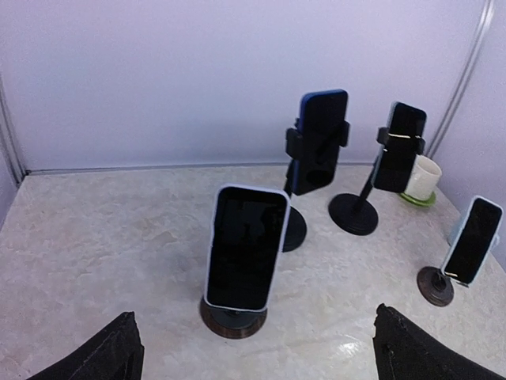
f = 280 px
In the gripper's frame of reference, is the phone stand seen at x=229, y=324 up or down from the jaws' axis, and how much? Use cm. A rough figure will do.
Down by 22 cm.
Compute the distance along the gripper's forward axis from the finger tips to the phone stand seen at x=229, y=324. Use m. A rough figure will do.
About 0.17 m.
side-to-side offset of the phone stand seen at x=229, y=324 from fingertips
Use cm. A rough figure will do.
Left by 3 cm.
